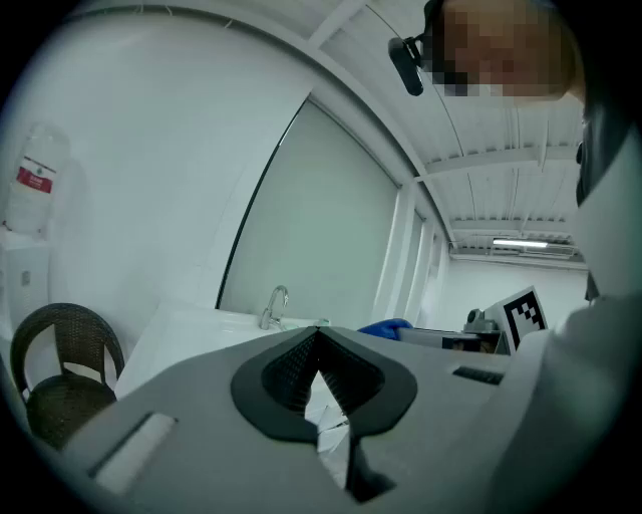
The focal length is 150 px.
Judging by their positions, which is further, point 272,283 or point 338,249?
point 338,249

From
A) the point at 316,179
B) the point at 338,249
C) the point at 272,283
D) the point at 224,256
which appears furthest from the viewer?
the point at 338,249

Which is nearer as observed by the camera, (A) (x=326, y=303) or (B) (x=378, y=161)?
(A) (x=326, y=303)

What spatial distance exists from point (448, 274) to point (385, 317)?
250.3cm

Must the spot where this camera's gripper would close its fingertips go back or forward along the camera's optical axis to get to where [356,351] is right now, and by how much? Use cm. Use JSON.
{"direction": "back", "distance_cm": 3.9}

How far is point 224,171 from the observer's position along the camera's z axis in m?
0.646

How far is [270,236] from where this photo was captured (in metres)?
0.951

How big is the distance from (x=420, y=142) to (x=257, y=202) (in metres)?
2.061

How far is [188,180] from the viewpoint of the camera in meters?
0.546

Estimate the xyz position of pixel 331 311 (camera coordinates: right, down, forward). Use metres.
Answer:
(0.097, 0.511, 1.311)

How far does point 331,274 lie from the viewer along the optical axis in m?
1.283

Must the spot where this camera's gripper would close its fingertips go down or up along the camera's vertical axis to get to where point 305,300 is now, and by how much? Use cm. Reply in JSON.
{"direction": "down", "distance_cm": 30.0}

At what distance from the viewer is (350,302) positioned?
4.797 ft

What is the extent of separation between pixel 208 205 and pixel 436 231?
354.0 centimetres

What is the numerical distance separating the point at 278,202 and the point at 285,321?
30.21 inches

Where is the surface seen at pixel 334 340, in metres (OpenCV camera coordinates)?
(0.008, 0.052, 0.085)

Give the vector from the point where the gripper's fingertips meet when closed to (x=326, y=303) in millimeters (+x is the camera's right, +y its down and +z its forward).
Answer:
(42, 367, 1160)

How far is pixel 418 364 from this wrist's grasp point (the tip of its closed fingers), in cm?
6.7

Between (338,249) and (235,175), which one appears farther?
(338,249)

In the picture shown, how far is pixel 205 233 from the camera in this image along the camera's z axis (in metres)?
0.617

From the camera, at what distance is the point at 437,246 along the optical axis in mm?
2723

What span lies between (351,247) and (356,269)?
0.769ft

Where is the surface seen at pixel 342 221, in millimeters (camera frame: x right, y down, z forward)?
(197, -303, 1334)

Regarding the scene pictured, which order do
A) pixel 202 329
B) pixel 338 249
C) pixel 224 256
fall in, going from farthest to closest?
pixel 338 249 > pixel 224 256 > pixel 202 329

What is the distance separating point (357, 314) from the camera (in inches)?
61.07

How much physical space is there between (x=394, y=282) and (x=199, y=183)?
2.014 m

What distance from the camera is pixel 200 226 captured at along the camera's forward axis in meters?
0.601
